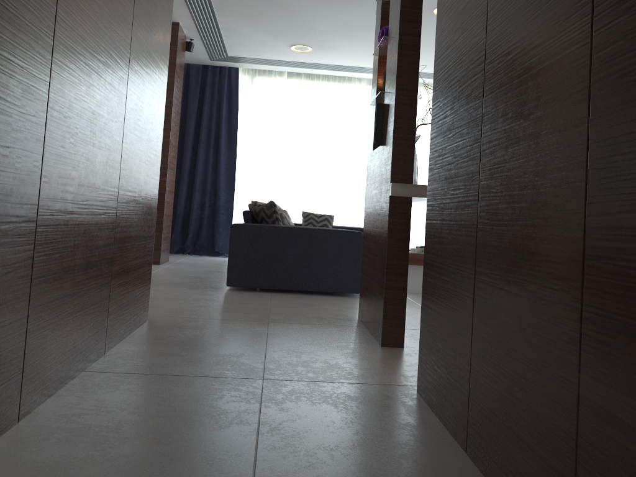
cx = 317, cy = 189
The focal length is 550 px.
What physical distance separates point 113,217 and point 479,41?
4.75ft

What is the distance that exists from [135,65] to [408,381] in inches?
64.5

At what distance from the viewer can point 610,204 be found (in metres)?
0.85

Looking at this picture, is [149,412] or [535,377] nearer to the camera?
[535,377]

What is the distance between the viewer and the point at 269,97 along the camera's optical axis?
7.49 meters

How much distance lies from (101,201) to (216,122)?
5615mm

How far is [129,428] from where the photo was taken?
141cm

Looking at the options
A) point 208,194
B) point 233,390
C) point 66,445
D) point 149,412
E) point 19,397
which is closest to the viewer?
point 66,445

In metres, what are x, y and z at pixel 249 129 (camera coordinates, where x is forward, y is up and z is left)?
(7.45, 0.82, 0.93)

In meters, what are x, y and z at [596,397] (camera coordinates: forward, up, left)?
(0.86, -0.32, -0.43)

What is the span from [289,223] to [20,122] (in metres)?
3.27

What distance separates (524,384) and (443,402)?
21.4 inches

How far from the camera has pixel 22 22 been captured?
1281mm

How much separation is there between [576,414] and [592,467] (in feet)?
0.26

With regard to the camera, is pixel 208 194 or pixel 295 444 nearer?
pixel 295 444

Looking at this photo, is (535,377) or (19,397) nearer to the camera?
(535,377)

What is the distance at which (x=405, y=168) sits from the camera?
8.49 feet

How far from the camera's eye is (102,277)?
2003 mm

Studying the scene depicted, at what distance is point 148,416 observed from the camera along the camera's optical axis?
1.50 metres

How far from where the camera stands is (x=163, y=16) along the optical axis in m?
2.68

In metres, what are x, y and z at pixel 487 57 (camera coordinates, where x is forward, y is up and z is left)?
(1.43, 0.34, -0.44)

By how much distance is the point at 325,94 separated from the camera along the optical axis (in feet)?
24.9

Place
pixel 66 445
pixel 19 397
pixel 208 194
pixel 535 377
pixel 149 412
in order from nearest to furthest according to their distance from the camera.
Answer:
pixel 535 377 < pixel 66 445 < pixel 19 397 < pixel 149 412 < pixel 208 194
